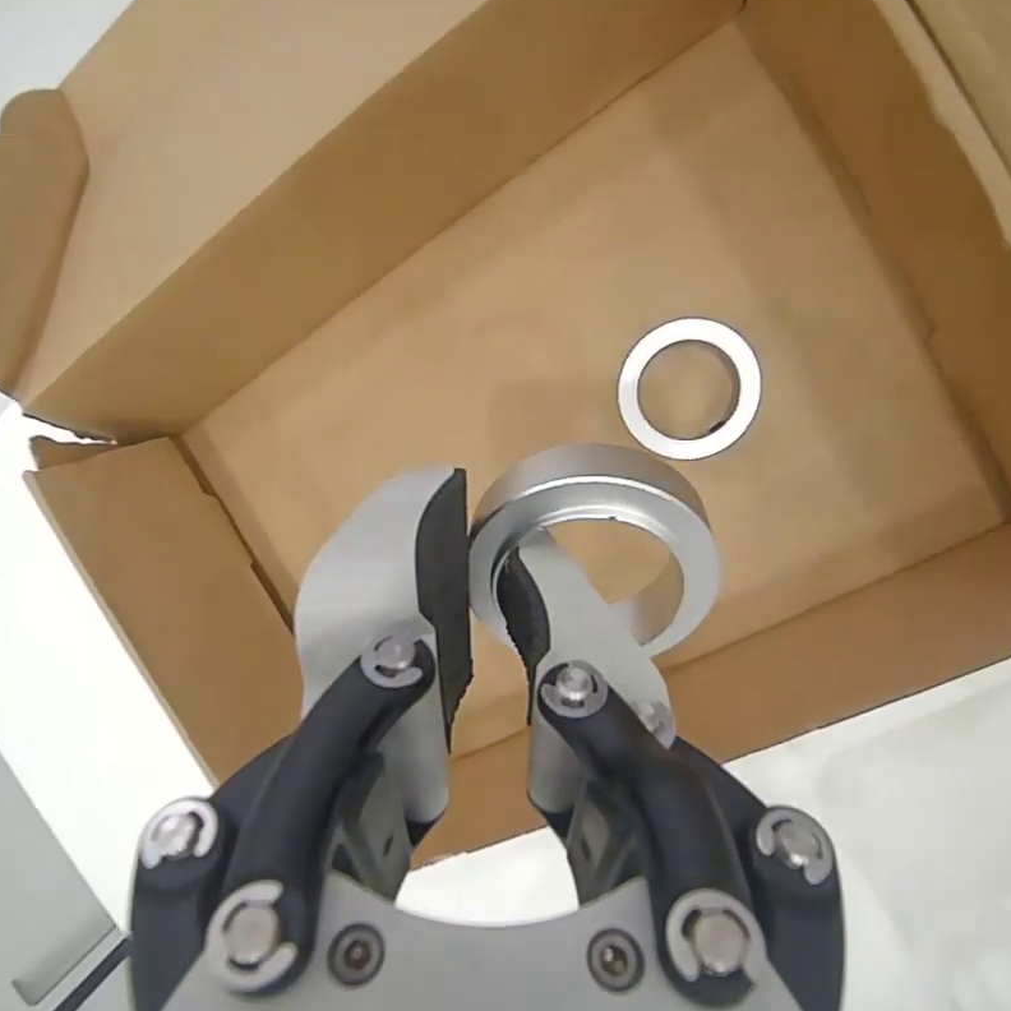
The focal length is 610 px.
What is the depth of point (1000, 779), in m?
0.23
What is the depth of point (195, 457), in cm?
29.7
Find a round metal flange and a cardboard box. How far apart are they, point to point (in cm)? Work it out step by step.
Round metal flange: at (735, 351), depth ≈ 21.2 cm
Cardboard box: at (366, 201), depth ≈ 21.6 cm
Gap across the image ≈ 14.1 cm
Depth gap = 21.6 - 21.2 = 0.4 cm
Distance = sqrt(gap across the image^2 + depth gap^2) = sqrt(14.1^2 + 0.4^2) = 14.1 cm
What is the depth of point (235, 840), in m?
0.07
